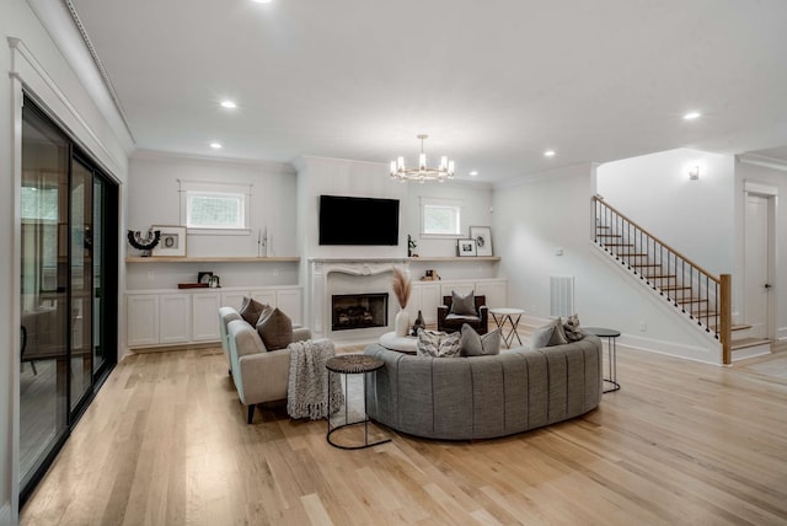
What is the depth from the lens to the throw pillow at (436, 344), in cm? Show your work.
Edge pixels: (416, 341), (461, 346)
Physical size across the line of sight ≈ 34.6 cm
Size in pixels = √((461 − 416)² + (346 − 341)²) = 45 px
Focal length ≈ 430 px
Depth = focal length × physical size / size in pixels = 430 × 34.6 / 45 = 330.6 cm
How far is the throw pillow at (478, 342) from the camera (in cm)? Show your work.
Edge pixels: (460, 340), (501, 340)
Physical size across the line of sight ≈ 32.0 cm
Size in pixels = 501 − 460 = 41 px
Depth = focal length × physical size / size in pixels = 430 × 32.0 / 41 = 335.6 cm
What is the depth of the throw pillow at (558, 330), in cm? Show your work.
Edge pixels: (557, 317), (557, 345)
Physical size across the line of sight ≈ 23.4 cm
Size in pixels = 345 − 317 = 28 px
Depth = focal length × physical size / size in pixels = 430 × 23.4 / 28 = 359.4 cm
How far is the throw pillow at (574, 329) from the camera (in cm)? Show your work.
Edge pixels: (568, 316), (576, 341)
Physical size across the line of sight ≈ 23.6 cm
Size in pixels = √((576 − 568)² + (341 − 316)²) = 26 px
Depth = focal length × physical size / size in pixels = 430 × 23.6 / 26 = 390.3 cm
